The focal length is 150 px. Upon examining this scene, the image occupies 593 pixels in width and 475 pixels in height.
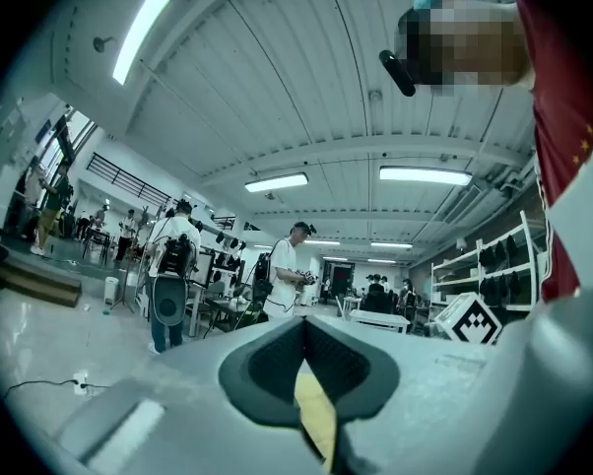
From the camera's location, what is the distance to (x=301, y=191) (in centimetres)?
286.6

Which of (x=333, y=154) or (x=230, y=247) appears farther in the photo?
(x=230, y=247)

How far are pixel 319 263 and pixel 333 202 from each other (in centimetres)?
224.8

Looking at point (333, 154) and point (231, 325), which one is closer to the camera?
point (231, 325)

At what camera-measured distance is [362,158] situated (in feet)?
5.86

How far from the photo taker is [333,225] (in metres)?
3.77

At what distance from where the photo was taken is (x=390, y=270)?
4.09m

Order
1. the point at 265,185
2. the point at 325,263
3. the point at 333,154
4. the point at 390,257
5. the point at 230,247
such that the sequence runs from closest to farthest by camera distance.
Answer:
the point at 333,154 < the point at 265,185 < the point at 230,247 < the point at 390,257 < the point at 325,263

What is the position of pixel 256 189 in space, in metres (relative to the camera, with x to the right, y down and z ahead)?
(-0.670, -0.805, 2.385)

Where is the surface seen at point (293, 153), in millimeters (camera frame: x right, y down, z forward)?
(-48, -1143, 1851)

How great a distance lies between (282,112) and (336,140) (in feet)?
2.37

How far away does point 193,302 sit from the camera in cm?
184.3

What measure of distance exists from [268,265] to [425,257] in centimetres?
460.8

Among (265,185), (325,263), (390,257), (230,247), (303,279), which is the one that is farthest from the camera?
(325,263)

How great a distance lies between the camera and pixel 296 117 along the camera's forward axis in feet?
4.69

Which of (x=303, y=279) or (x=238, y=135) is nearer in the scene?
(x=303, y=279)

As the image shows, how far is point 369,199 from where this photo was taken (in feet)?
8.61

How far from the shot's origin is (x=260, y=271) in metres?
1.33

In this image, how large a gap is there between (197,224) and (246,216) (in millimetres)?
1633

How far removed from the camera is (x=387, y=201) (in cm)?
254.0

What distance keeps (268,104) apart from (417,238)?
15.093 feet

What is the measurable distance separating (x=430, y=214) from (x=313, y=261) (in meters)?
3.17

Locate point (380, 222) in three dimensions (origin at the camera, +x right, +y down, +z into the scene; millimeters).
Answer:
(2020, -369, 3269)
